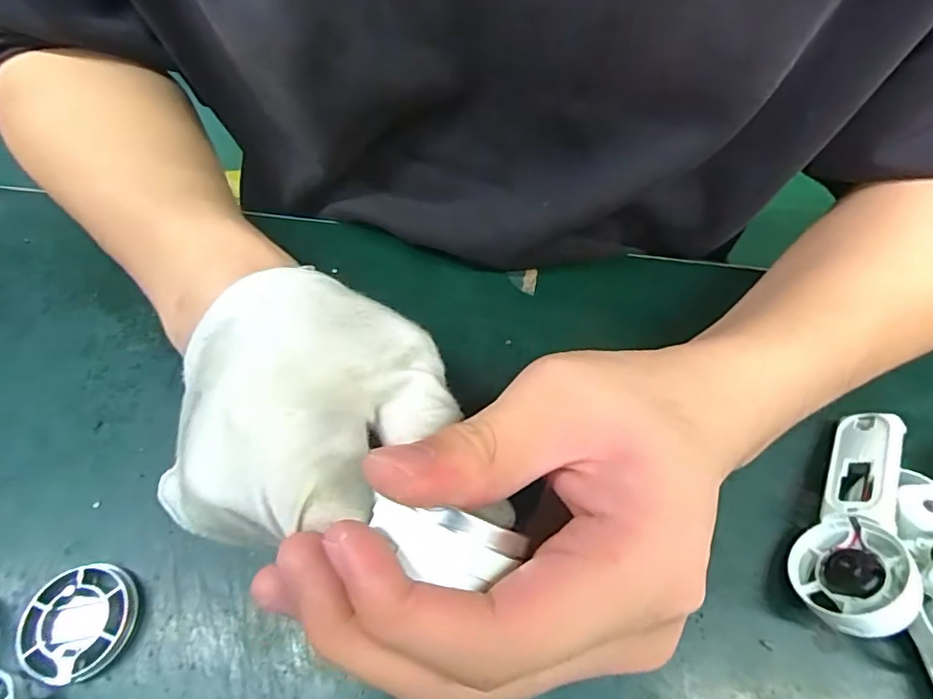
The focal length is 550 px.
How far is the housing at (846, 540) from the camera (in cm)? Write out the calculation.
Edges: (848, 416), (872, 638)
Real size: about 8.7 cm
Apparent size = sqrt((872 - 848)^2 + (638 - 416)^2) = 223 px
Distance = focal length * real size / apparent size = 550 * 8.7 / 223 = 21.5 cm
